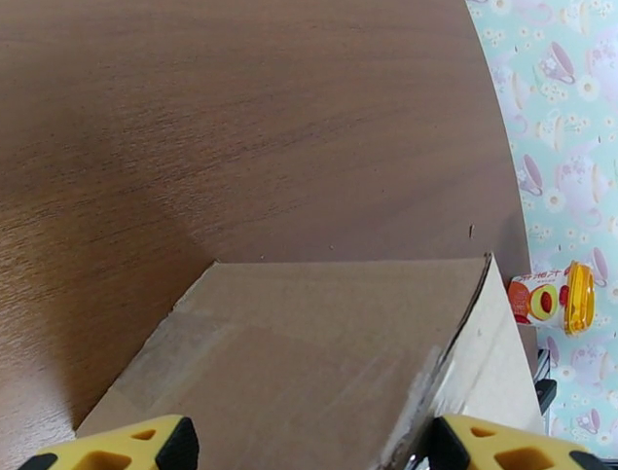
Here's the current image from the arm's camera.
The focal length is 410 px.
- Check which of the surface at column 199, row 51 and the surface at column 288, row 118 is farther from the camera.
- Comparing the surface at column 288, row 118 and the surface at column 199, row 51, the more distant object is the surface at column 288, row 118.
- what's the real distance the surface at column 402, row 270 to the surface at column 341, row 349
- The segment joining the surface at column 402, row 270 and the surface at column 341, row 349 has a length of 1.4 in.
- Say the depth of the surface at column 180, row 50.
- From the lens, the surface at column 180, row 50 is about 8.6 in away.
